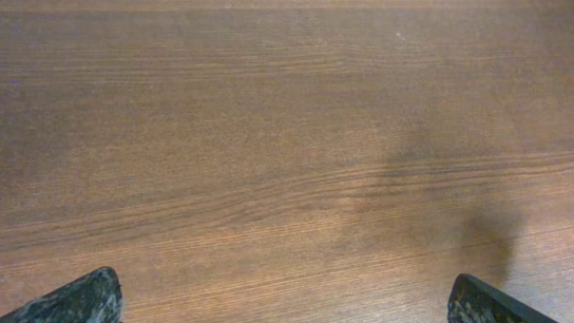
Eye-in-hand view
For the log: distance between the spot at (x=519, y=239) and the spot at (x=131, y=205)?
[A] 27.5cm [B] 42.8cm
B
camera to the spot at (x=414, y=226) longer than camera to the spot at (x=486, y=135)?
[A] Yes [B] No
B
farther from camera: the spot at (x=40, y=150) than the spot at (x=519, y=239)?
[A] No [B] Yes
A
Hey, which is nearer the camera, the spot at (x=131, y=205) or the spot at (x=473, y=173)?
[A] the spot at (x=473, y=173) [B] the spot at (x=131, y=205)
B
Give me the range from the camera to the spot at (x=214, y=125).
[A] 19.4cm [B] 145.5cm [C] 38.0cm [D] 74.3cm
C
